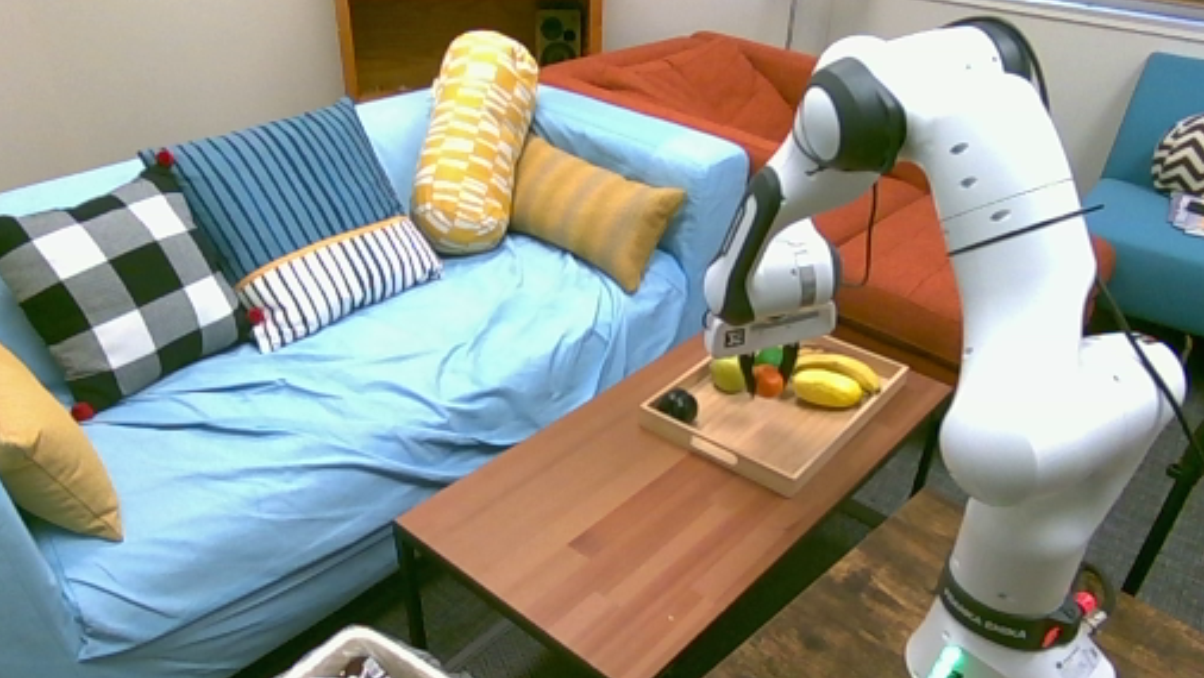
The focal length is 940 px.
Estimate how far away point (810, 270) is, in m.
1.21
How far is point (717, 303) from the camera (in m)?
1.23
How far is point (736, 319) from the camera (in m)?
1.22
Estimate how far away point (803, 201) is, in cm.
106.2
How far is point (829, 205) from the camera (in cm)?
106.8
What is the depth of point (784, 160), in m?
1.07
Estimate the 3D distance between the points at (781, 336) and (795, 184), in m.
0.39
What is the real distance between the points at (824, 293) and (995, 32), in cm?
42.5
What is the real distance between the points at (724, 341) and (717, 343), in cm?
1.1
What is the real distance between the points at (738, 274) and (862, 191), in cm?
18.6
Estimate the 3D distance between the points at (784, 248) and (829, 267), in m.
0.06
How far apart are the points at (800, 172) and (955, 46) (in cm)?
23.5
